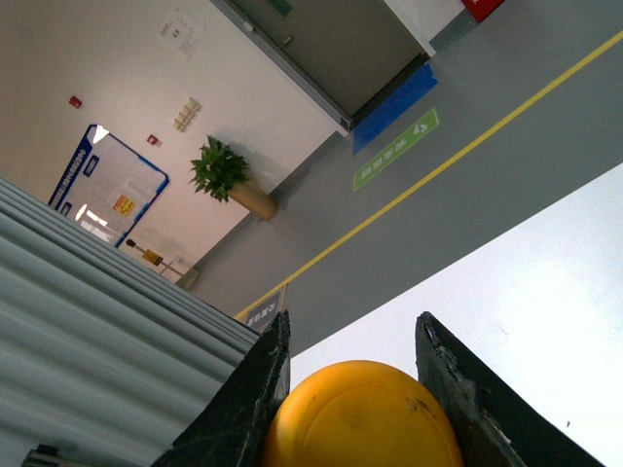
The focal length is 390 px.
**Question:** Tell me how far into the scene point (607,241) sits, measured from the camera. [inches] Number only.
**Answer:** 14.4

**Question:** If you measured straight from point (488,436) to point (479,305) with a ruler, what would you get, in inches? Number only.
**Answer:** 16.3

**Question:** Say the depth of point (293,423). [inches] Number only.
**Answer:** 2.7

**Question:** For point (488,436) and point (537,306), whose distance to the camera is larger?
**Answer:** point (537,306)

**Question:** What's the distance to point (479,305) from the camera position, in inches? Number only.
**Answer:** 17.3

**Question:** Tell me if point (485,448) is farther away than point (531,349).
**Answer:** Nope.

